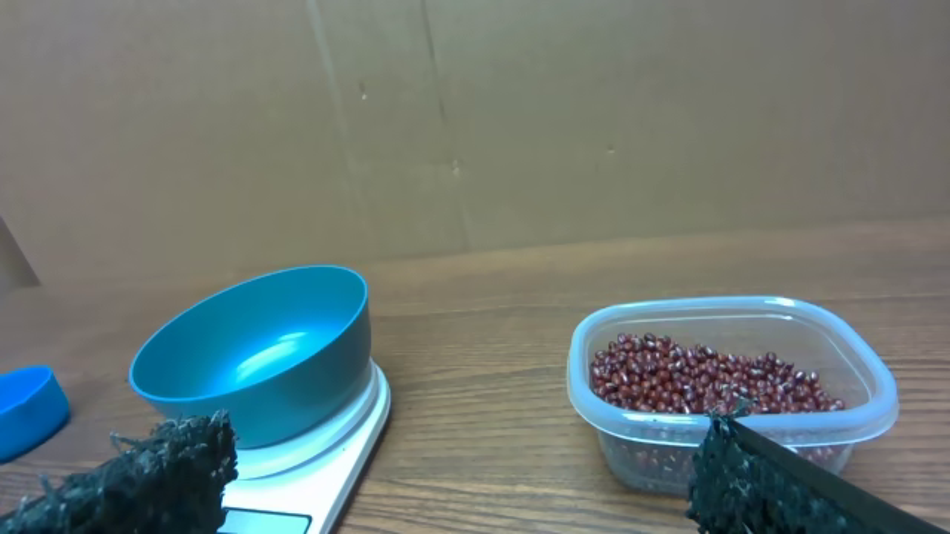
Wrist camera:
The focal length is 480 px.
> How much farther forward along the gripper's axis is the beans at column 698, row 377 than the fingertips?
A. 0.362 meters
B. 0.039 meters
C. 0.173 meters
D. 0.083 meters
C
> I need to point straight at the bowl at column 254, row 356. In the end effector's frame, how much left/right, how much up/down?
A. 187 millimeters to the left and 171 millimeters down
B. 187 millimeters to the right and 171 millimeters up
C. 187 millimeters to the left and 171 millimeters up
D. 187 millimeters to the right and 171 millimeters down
A
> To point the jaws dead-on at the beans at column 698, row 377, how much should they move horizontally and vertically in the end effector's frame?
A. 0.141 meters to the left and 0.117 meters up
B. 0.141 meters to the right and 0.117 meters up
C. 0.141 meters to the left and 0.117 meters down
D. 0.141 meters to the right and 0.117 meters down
D
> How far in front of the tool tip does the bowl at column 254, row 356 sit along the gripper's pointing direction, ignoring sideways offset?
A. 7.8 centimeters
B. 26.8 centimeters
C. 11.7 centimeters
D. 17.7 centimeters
B
